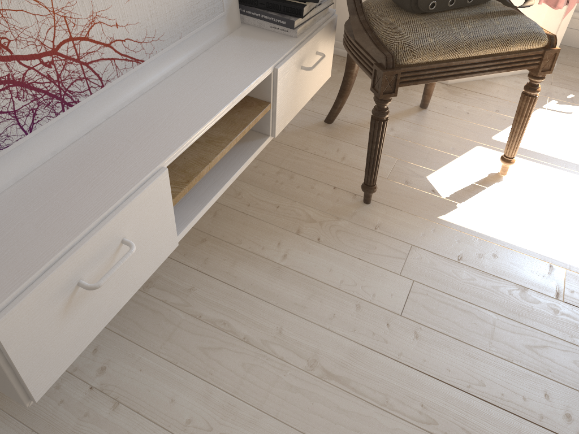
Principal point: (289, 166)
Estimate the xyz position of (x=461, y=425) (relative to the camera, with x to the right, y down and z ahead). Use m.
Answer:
(0.33, 0.50, 0.96)

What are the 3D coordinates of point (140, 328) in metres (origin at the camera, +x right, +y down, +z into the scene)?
(-0.32, 0.35, 1.09)

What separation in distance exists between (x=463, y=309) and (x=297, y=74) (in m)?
0.68

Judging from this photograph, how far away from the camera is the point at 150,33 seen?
0.98m

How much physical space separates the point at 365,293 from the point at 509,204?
0.56 meters

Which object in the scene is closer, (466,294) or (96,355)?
(96,355)

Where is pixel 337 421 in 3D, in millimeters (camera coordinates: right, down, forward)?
(92, 486, 952)

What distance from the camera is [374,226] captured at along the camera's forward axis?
1.36m

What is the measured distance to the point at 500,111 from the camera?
6.03ft

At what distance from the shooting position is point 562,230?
4.52ft

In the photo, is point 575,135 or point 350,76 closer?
point 350,76

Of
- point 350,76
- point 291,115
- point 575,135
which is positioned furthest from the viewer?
point 575,135

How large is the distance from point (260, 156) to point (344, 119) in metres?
0.36

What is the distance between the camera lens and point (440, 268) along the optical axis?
49.3 inches

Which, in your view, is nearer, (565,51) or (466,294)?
(466,294)

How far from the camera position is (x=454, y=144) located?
5.46 feet

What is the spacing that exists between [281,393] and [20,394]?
1.59 ft

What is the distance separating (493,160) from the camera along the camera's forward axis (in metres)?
1.61

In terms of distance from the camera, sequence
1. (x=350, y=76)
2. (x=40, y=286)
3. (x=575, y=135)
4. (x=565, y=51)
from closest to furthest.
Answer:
1. (x=40, y=286)
2. (x=350, y=76)
3. (x=575, y=135)
4. (x=565, y=51)

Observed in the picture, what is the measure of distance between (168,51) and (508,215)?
1.02 metres

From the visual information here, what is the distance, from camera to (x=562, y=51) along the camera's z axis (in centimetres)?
226

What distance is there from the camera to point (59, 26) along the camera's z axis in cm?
79

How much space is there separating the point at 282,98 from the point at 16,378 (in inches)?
30.5
